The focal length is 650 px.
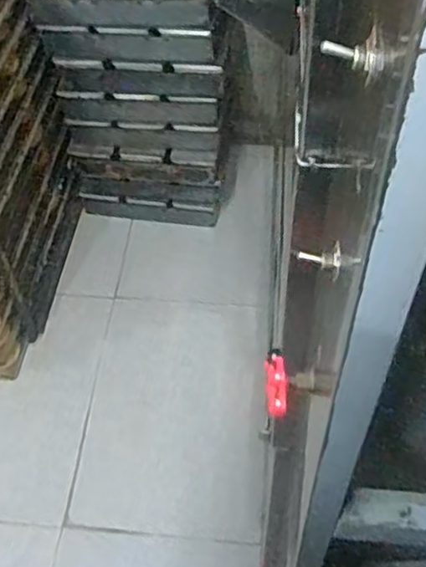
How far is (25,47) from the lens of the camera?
138.9 centimetres

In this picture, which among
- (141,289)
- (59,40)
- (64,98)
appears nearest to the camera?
(59,40)

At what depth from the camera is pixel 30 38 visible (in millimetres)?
1389

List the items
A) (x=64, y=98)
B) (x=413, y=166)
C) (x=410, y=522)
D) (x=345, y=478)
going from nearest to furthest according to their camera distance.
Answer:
(x=413, y=166) < (x=345, y=478) < (x=410, y=522) < (x=64, y=98)

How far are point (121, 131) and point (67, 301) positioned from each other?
47.1 cm

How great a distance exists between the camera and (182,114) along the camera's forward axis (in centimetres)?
157.5

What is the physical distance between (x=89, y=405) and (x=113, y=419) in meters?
0.067

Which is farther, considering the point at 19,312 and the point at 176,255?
the point at 176,255

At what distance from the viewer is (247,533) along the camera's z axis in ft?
4.509

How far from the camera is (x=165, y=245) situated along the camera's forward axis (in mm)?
1822

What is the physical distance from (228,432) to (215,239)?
0.553 m

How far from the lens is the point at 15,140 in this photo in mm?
1450

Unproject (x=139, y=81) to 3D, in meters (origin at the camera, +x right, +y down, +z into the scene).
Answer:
(-0.178, -0.490, 1.510)

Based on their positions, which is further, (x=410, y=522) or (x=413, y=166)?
(x=410, y=522)

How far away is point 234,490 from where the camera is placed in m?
1.439

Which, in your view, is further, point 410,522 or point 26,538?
point 26,538

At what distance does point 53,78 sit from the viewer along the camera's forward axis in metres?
1.481

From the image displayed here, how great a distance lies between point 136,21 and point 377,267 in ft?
4.096

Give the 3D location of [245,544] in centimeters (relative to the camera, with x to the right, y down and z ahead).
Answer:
(6.4, 50.8, 136.3)

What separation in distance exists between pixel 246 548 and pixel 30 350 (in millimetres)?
691

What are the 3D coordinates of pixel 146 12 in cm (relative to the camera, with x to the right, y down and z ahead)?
(-14.7, -59.4, 134.8)

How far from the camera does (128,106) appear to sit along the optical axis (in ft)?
5.159

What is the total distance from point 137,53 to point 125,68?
0.061 m
